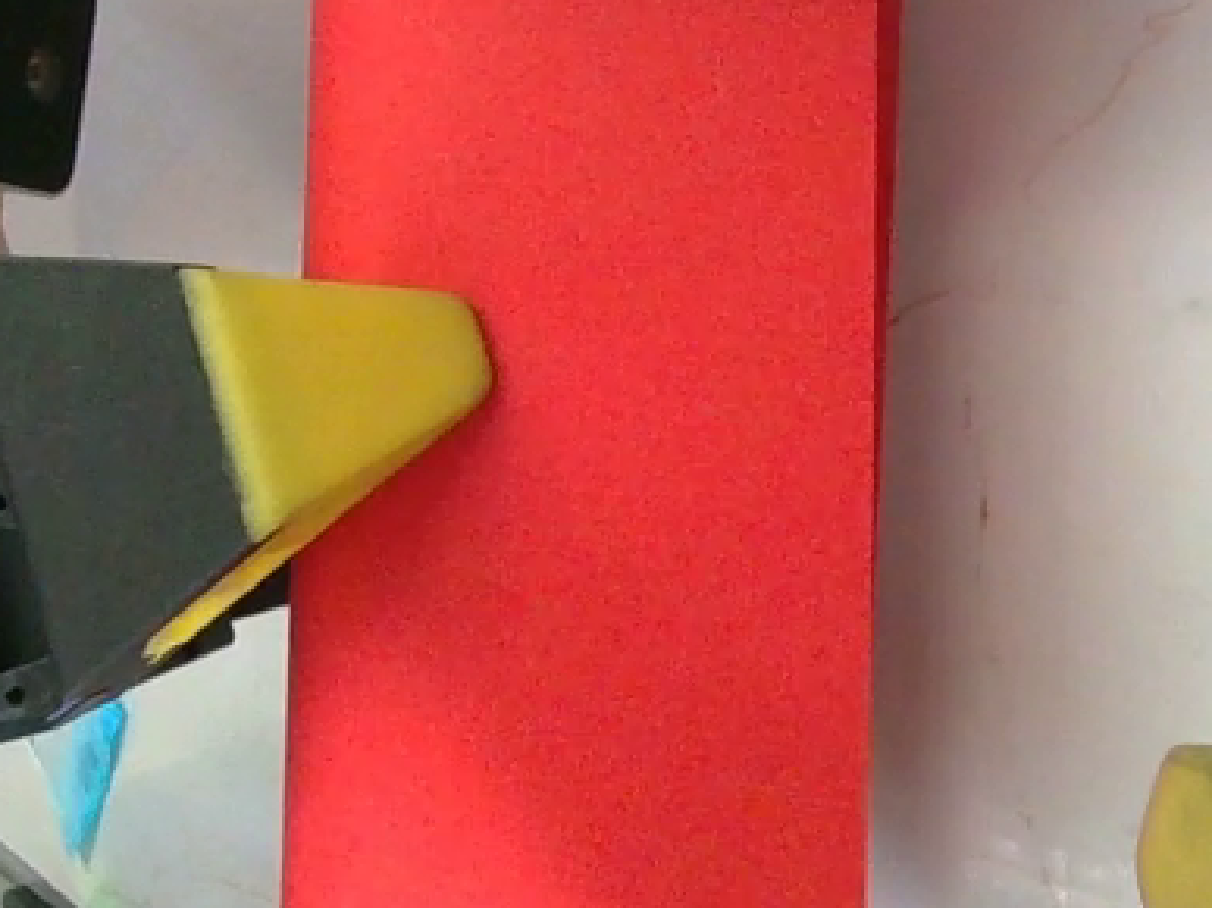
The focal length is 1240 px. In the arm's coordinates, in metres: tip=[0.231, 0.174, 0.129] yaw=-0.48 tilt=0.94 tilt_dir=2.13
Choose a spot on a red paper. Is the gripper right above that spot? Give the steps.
Red paper: pixel (580, 646)
Going straight down, the gripper lands at: (1189, 583)
Offset right in the picture ≈ -0.050 m
Offset up in the picture ≈ -0.007 m
Picture right, in the arm's axes = (cos(yaw), sin(yaw)) = (cos(-0.48), sin(-0.48)) = (0.887, -0.462)
Picture up, in the arm's axes = (-sin(yaw), cos(yaw)) = (0.462, 0.887)
Move = offset right × picture right + offset up × picture up = -0.050 × (0.887, -0.462) + (-0.007) × (0.462, 0.887) = (-0.048, 0.017) m
New position = tip + move = (0.231, 0.174) + (-0.048, 0.017) = (0.183, 0.191) m
Length of the move = √((-0.048)² + 0.017²) = 0.051 m
Lined up (within 0.02 m)? 0.051 ≥ 0.02, so no
